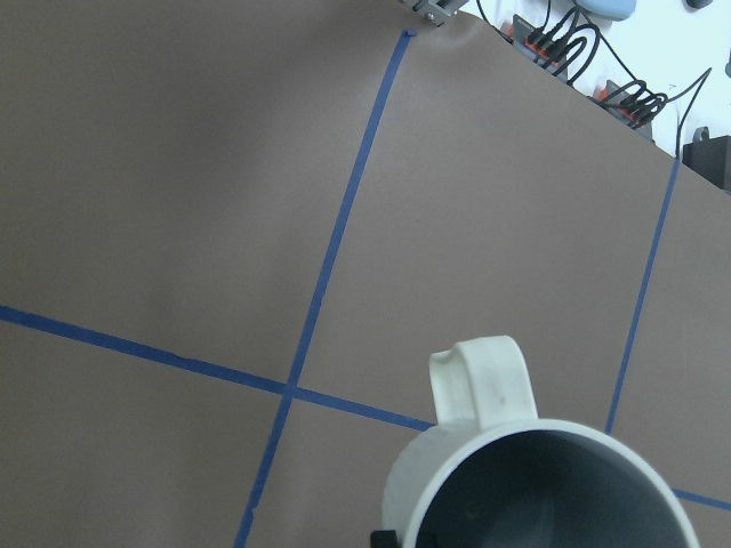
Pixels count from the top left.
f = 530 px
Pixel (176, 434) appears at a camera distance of 42.4 cm.
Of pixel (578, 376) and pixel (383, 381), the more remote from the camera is pixel (578, 376).
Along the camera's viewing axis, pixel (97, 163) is 39.8 cm out.
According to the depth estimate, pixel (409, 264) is 51.2 cm from the camera.
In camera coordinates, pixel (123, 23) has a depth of 40.4 cm.
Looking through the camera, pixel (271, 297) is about 45.5 cm away.
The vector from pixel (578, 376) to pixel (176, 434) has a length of 43.4 cm.
